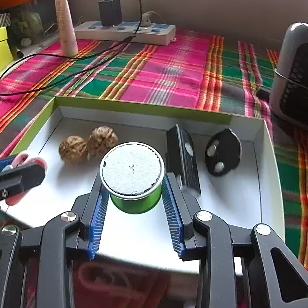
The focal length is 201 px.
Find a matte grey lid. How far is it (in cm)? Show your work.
Location: (132, 182)
Endpoints: (101, 169), (161, 169)
Size in the image = 161 − 101 = 60 px
Real size ≈ 3.1 cm
Depth = focal length × real size ÷ size in the image = 201 × 3.1 ÷ 60 = 10.4 cm
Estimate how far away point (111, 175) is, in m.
0.100
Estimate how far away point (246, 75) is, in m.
0.296
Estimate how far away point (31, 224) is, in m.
0.152
